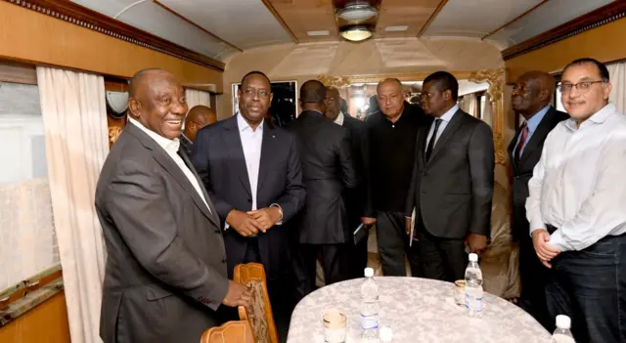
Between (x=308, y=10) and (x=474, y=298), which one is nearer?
(x=474, y=298)

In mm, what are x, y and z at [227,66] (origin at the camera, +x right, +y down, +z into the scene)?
(-1108, -1355, 5555)

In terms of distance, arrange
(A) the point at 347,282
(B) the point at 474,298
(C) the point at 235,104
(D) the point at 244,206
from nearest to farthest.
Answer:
(B) the point at 474,298 → (A) the point at 347,282 → (D) the point at 244,206 → (C) the point at 235,104

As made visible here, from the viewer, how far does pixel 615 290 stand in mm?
2037

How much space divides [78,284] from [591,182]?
288 centimetres

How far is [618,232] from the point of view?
202 centimetres

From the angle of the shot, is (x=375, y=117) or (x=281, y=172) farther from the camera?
(x=375, y=117)

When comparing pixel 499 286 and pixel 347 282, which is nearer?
pixel 347 282

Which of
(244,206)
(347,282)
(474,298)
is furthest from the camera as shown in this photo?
(244,206)

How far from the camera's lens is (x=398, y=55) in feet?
17.3

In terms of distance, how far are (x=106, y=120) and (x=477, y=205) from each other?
2.52m

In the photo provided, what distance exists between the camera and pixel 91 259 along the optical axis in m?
2.68

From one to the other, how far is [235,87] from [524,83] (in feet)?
11.3

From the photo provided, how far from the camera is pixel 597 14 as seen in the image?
3.03 metres

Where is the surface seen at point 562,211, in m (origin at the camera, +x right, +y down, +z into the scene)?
(1.27, 0.20, 2.18)

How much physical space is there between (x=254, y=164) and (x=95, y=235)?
1.11 metres

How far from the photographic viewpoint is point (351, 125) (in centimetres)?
432

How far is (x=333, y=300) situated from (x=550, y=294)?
133 centimetres

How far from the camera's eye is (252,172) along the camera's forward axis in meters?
2.65

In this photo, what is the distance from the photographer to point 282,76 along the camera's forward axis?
5445 mm

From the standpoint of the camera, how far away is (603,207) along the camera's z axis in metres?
1.99

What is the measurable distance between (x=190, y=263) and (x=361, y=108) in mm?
4022

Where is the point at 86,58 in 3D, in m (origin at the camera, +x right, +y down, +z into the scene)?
(-1.40, -0.70, 2.64)
